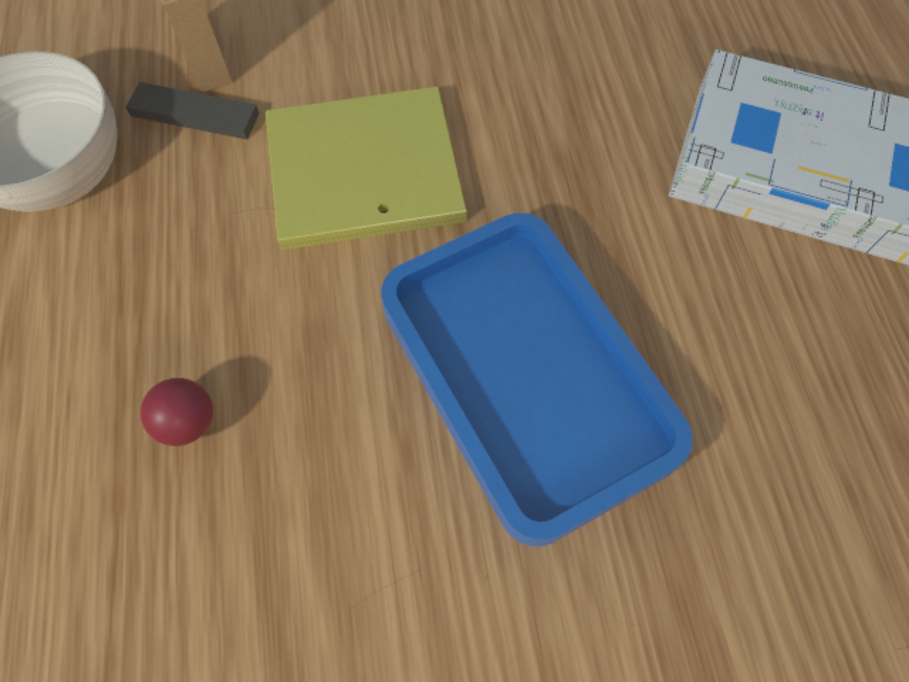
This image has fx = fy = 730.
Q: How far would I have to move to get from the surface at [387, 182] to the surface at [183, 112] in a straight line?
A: Roughly 12.3 centimetres
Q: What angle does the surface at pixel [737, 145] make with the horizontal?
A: Roughly 0 degrees
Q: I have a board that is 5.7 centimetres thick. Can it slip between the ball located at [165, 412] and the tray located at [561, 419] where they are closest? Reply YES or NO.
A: YES
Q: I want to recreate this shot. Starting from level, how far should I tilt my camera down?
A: Roughly 65 degrees
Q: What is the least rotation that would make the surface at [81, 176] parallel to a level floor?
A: Roughly 81 degrees
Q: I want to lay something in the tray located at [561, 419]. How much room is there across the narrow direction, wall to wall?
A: Roughly 7.5 centimetres
